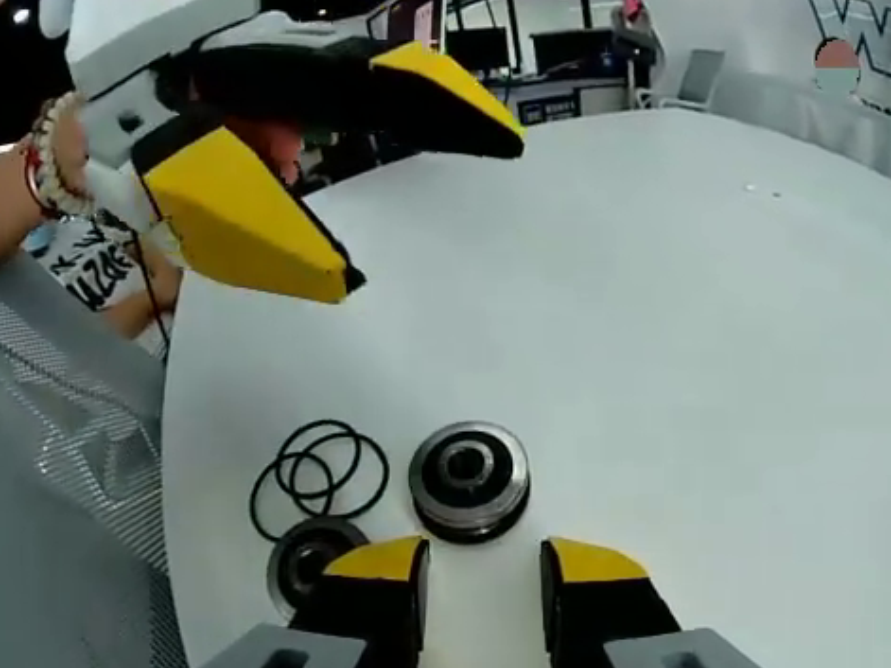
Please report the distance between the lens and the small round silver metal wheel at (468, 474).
132 millimeters
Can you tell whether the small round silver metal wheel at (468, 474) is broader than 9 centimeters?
no
